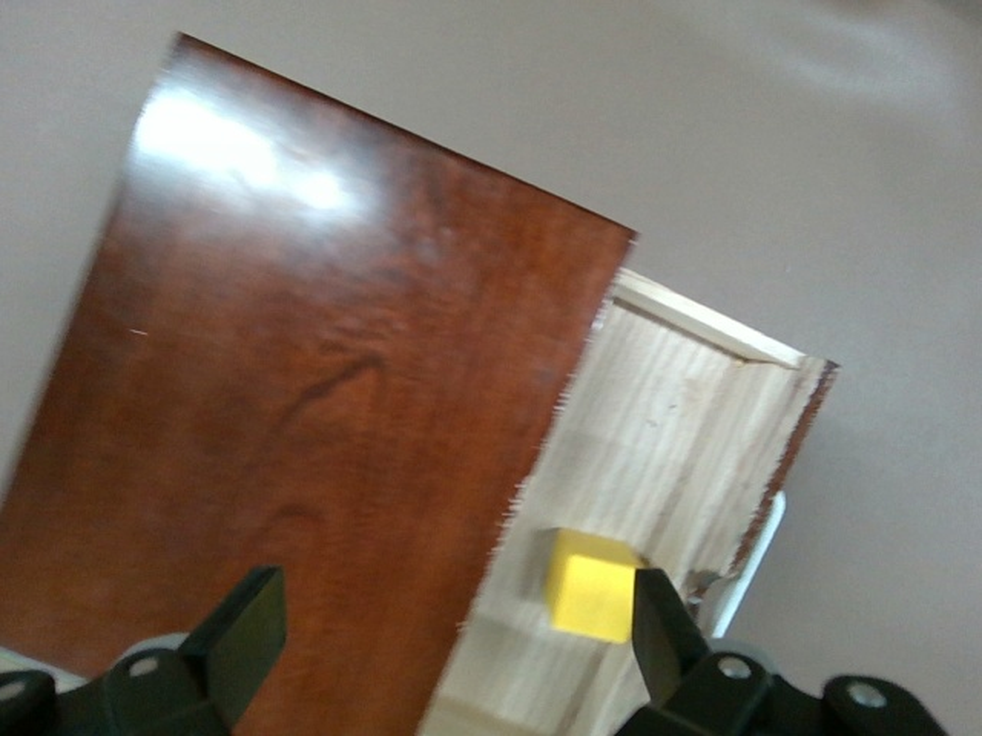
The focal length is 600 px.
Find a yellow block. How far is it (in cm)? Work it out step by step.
Location: (591, 571)
Endpoints: (583, 635), (602, 537)
Apparent size = sqrt((602 - 583)**2 + (635 - 537)**2) = 100 px
True size ~ 6.2 cm
Distance = focal length * true size / apparent size = 600 * 6.2 / 100 = 37.2 cm
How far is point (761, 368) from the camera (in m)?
0.371
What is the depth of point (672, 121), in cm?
50.8
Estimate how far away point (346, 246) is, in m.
0.307
